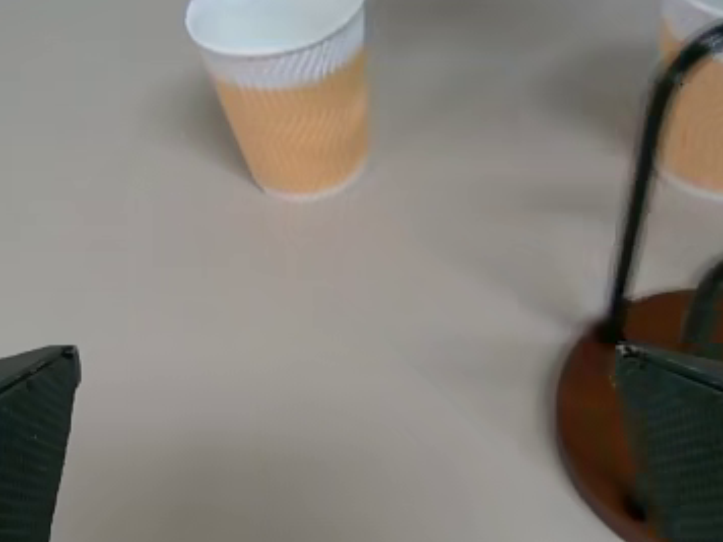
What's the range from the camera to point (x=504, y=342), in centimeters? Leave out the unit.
30.0
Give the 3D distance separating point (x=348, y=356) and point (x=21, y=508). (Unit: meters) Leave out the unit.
0.227
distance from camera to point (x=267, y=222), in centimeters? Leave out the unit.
35.8
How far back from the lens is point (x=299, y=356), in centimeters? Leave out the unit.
30.6
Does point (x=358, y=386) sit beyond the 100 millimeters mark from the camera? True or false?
true
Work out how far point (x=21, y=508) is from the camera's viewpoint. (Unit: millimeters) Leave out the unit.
78
